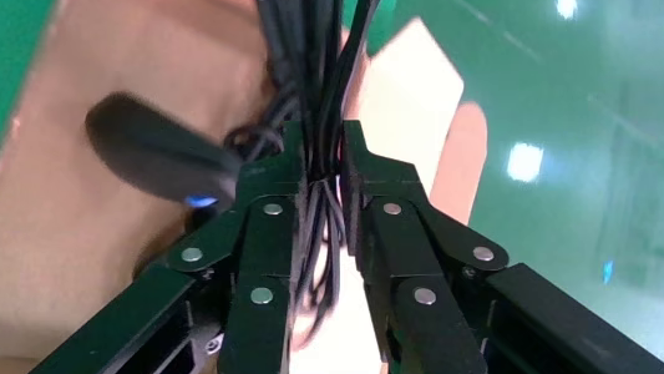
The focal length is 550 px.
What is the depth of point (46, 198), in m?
0.29
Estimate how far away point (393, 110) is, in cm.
43.1
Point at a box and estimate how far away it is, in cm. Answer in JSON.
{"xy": [61, 257], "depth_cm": 30.0}
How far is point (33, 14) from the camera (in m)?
0.29
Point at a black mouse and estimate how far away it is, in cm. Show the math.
Location: (157, 150)
Edge pixels: (141, 190), (179, 124)
Size in pixels = √((179 - 141)² + (190 - 124)²) = 76 px
Physical size ≈ 4.3 cm
Depth = focal length · physical size / size in pixels = 550 · 4.3 / 76 = 31.1 cm
